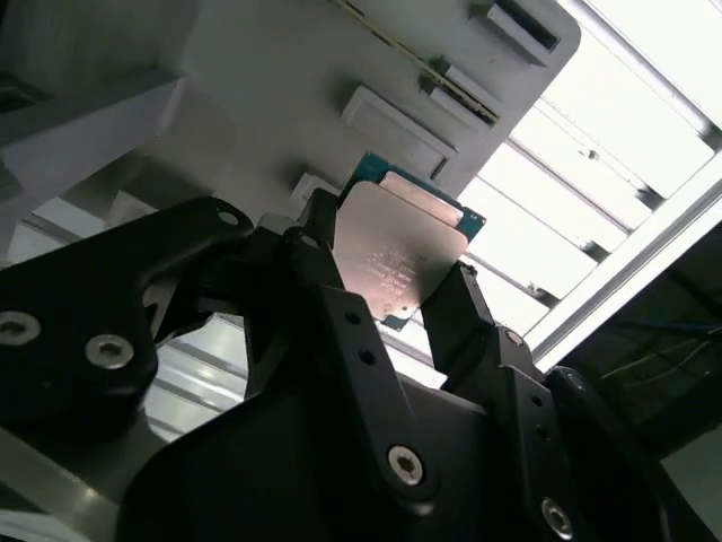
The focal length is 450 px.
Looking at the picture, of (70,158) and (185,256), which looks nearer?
(185,256)

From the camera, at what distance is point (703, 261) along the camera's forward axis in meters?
1.16

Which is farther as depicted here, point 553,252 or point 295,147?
point 553,252

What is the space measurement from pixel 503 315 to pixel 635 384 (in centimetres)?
142.3

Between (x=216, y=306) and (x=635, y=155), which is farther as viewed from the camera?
(x=635, y=155)

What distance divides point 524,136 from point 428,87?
0.202 feet

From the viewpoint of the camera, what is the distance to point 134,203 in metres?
0.19

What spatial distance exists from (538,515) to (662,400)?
5.664ft

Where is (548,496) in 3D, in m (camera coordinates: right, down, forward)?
(0.029, 0.035, 0.068)

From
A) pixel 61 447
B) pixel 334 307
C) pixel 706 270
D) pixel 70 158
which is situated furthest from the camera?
pixel 706 270

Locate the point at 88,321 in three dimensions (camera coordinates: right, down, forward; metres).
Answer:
(-0.039, 0.008, 0.064)

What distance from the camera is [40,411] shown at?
52mm

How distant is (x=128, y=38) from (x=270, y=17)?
6.4 centimetres

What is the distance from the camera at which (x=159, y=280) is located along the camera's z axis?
0.08 meters

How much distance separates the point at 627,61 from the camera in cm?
21.0

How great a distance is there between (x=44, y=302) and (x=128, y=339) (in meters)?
0.01

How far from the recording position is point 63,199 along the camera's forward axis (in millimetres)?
235

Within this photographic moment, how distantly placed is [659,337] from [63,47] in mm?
1530

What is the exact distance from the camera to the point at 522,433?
0.260 feet

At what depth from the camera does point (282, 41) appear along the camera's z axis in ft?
0.65

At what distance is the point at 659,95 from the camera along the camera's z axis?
218mm

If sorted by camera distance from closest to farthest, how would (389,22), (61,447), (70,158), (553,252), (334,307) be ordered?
1. (61,447)
2. (334,307)
3. (70,158)
4. (389,22)
5. (553,252)

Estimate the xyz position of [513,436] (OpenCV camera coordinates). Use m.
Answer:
(0.028, 0.030, 0.079)
